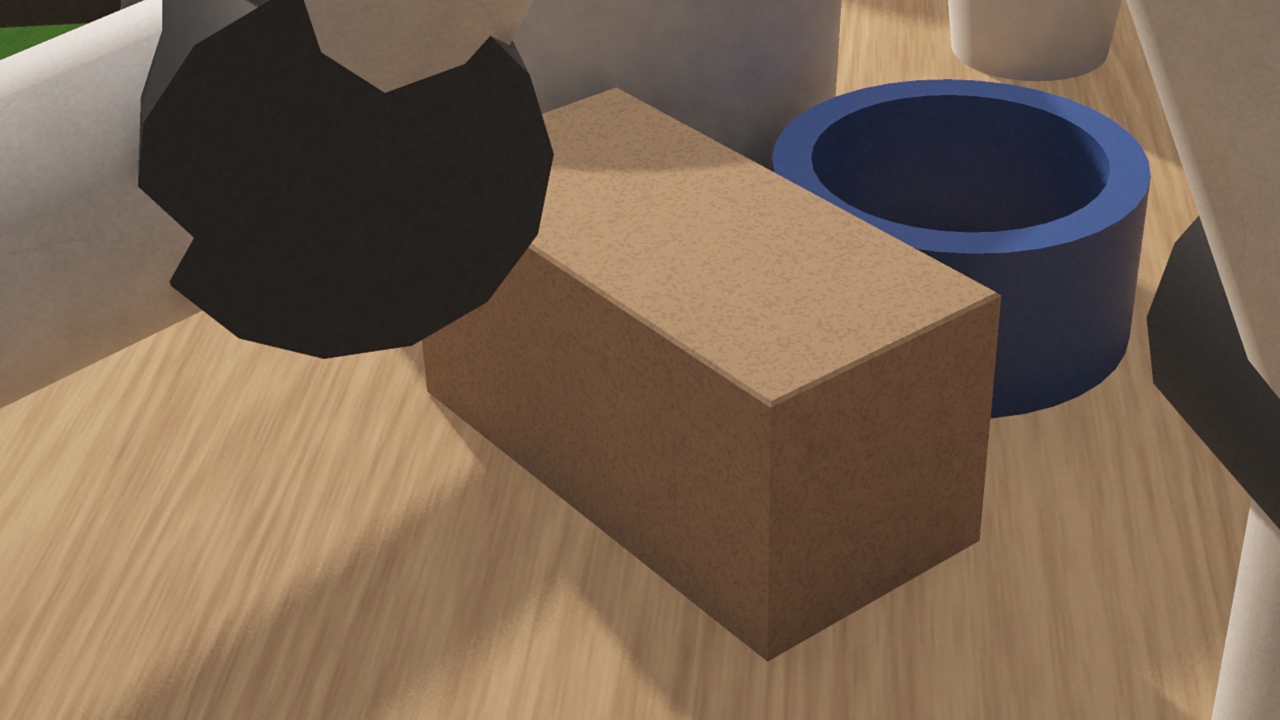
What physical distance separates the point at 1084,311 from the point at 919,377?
93 millimetres

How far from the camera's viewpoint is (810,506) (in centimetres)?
40.5

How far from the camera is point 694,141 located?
0.477 metres

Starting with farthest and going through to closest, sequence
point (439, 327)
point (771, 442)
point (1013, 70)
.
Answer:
point (1013, 70), point (771, 442), point (439, 327)

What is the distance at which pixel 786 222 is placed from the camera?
1.450 feet

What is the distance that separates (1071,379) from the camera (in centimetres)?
49.5

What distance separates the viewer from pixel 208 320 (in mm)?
542

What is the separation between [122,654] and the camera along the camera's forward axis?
1.402ft

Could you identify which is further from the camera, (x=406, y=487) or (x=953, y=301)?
(x=406, y=487)

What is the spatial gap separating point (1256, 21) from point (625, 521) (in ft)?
0.862

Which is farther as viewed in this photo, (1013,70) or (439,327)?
(1013,70)

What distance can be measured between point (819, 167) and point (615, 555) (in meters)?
0.133

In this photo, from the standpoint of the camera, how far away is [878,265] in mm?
425

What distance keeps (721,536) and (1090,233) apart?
127mm

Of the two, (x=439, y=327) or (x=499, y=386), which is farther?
(x=499, y=386)

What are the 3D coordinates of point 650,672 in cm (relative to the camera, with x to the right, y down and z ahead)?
(0.2, 6.6, 41.8)

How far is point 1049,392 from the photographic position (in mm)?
493

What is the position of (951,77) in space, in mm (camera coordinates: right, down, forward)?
(104, -94, 658)

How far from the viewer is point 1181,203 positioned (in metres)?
0.582

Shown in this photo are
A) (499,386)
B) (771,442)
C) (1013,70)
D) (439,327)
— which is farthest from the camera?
(1013,70)

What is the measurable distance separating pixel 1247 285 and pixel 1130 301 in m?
0.275

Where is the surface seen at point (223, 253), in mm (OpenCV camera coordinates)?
(-54, -14, 254)
